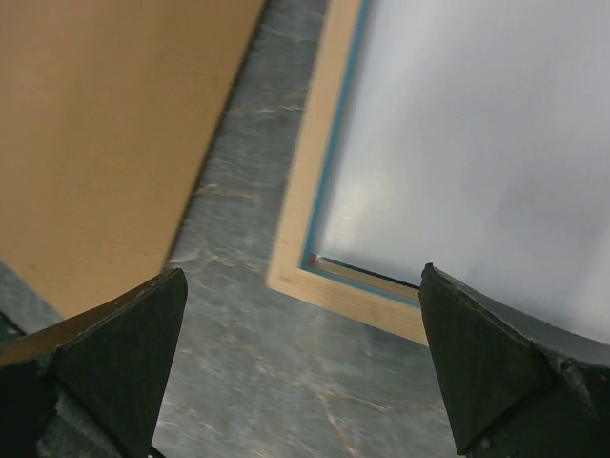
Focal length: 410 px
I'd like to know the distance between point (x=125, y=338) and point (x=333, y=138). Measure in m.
roughly 0.134m
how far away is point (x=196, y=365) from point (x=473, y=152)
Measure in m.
roughly 0.192m
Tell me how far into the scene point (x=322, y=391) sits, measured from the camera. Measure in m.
roughly 0.210m
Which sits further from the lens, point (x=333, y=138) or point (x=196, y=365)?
point (x=196, y=365)
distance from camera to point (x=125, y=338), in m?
roughly 0.099m
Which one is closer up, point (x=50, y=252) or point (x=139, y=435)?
point (x=139, y=435)
